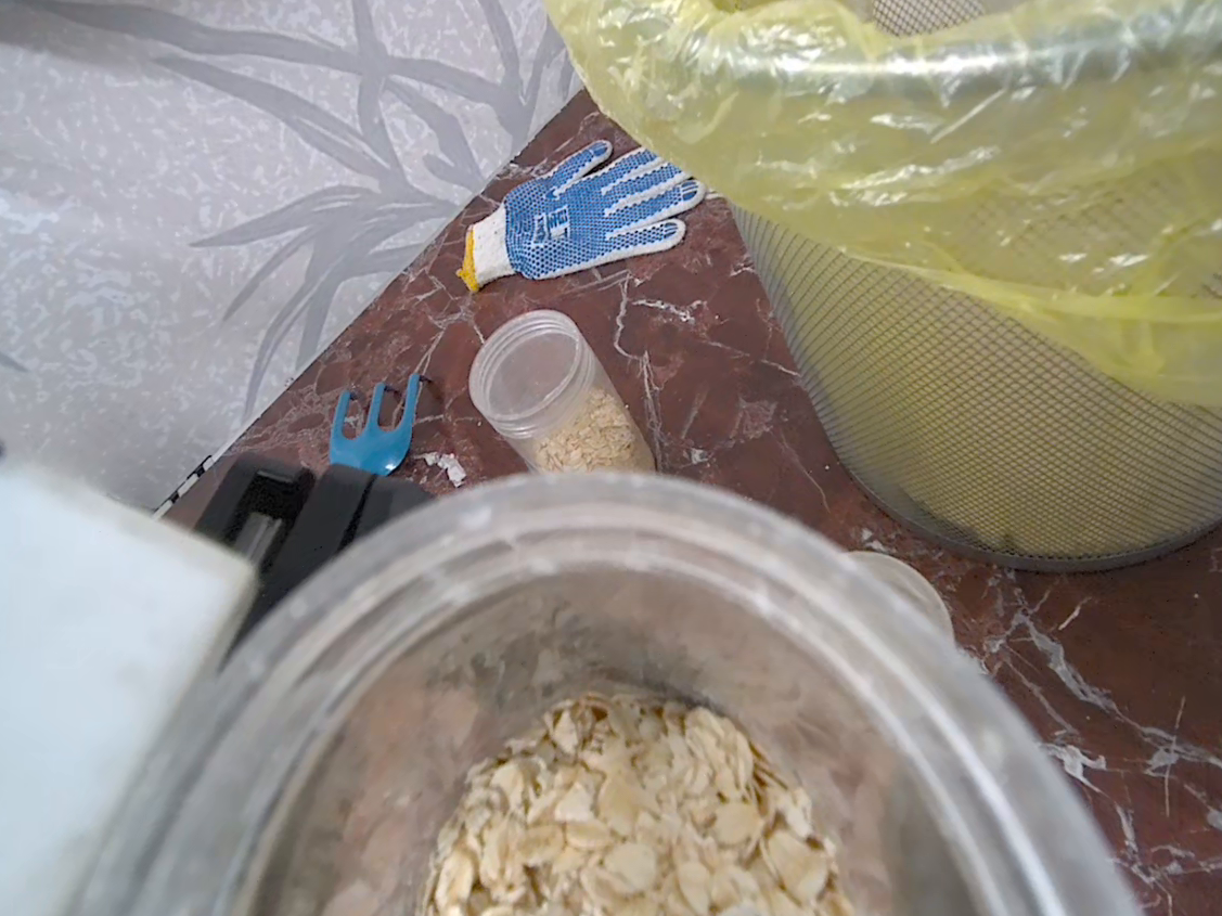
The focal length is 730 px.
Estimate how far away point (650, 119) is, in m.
0.197
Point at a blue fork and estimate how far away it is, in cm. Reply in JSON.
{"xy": [382, 446], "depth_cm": 54.1}
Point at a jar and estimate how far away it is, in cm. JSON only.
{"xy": [555, 431], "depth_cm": 37.4}
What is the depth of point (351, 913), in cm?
8.7
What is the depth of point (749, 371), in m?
0.469
